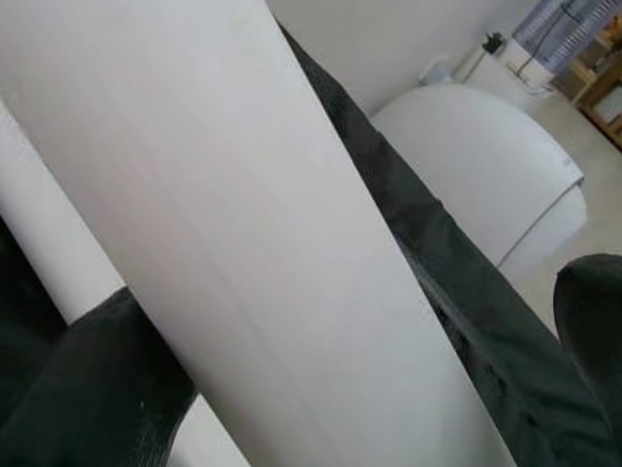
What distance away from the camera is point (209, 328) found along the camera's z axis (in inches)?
2.73

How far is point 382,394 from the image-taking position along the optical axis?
0.07m

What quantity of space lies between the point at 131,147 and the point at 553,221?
3.316 ft

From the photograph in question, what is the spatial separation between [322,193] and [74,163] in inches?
1.07

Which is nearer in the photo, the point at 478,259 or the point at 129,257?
the point at 129,257

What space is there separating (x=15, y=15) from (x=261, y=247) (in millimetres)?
34

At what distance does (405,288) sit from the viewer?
73 mm

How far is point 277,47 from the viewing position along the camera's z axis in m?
0.07

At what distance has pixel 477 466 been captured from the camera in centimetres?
7.6

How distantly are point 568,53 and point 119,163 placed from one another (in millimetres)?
1212

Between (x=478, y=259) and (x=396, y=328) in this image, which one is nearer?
(x=396, y=328)

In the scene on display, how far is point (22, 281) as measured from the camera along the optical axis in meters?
0.28

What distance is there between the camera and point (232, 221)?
0.211 ft

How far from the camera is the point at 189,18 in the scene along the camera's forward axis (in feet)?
0.20

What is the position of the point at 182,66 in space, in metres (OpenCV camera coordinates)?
(-0.013, -0.017, 0.062)

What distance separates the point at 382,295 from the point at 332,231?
0.01 m

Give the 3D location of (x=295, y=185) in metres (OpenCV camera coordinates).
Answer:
(-0.002, -0.005, 0.066)

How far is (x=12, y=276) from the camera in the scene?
0.923ft

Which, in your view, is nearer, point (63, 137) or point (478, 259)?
point (63, 137)

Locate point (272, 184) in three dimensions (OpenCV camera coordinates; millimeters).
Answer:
(-4, -5, 65)

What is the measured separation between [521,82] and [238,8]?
3.857 feet
